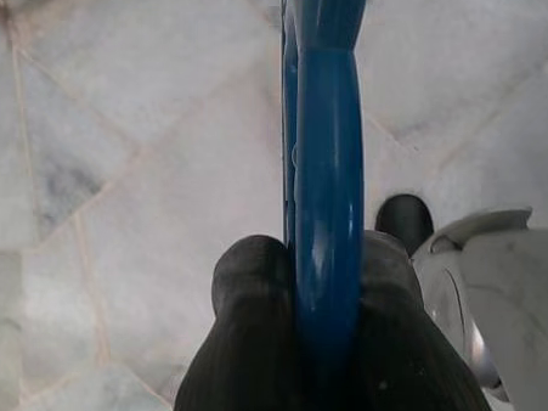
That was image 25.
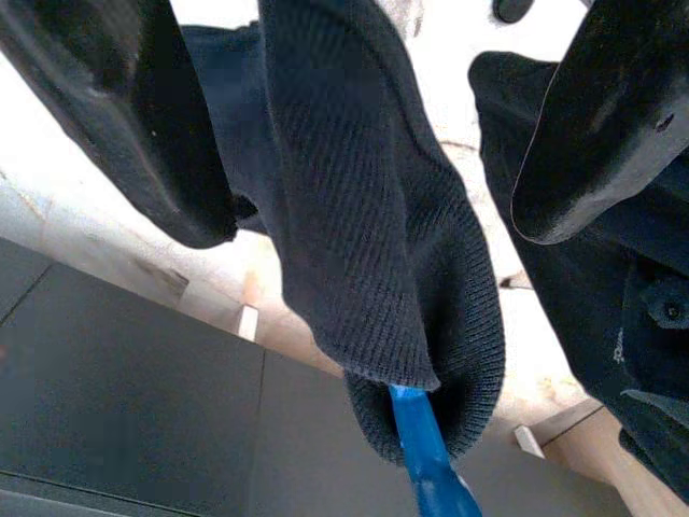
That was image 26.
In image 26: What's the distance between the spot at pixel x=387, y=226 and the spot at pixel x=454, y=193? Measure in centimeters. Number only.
3.6
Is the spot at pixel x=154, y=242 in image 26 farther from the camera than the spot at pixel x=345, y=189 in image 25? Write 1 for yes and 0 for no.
1
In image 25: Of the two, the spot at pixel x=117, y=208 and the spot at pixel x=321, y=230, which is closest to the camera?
spot at pixel x=321, y=230
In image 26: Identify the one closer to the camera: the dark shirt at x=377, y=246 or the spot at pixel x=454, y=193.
dark shirt at x=377, y=246
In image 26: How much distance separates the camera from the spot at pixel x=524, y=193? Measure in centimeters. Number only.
9.3
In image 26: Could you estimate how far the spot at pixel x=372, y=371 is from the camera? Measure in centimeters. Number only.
7.9
